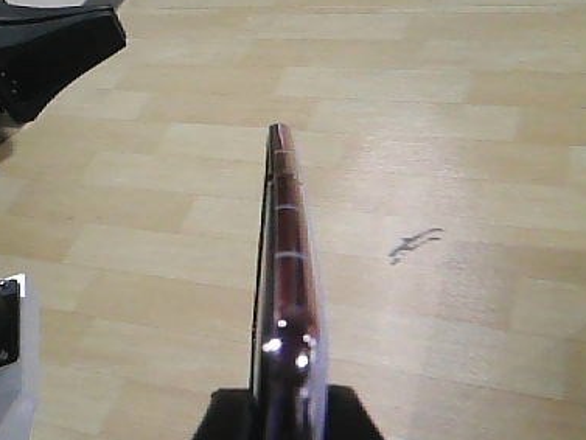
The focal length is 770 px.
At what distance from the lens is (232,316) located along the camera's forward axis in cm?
150.9

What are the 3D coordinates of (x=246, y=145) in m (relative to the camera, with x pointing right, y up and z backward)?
(-0.113, 0.181, -1.872)

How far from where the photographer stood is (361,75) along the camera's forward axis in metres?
1.973

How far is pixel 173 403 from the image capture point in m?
1.395

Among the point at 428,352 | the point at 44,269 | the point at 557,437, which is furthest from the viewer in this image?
the point at 44,269

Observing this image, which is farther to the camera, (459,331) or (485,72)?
(485,72)

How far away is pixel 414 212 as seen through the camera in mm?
1607

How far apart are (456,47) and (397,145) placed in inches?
15.12

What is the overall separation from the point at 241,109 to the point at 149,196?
0.350 m

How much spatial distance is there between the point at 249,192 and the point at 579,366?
2.639ft

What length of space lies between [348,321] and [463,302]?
8.48 inches

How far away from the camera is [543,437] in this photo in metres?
1.210

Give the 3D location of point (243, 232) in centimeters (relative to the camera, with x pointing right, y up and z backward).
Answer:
(-10.8, -2.8, -166.4)

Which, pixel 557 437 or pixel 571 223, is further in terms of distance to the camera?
pixel 571 223

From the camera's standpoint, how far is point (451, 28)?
203.4 cm

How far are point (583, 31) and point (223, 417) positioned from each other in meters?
2.006

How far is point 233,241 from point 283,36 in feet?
2.533

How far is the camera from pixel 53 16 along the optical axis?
41.1 cm

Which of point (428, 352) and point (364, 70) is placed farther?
point (364, 70)

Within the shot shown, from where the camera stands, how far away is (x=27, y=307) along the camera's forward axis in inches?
22.63

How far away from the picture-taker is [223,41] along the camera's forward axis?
2.218m

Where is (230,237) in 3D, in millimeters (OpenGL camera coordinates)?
(-135, -38, -1665)

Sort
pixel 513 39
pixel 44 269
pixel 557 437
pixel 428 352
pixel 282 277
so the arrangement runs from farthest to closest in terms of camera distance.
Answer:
pixel 513 39 > pixel 44 269 > pixel 428 352 > pixel 557 437 > pixel 282 277
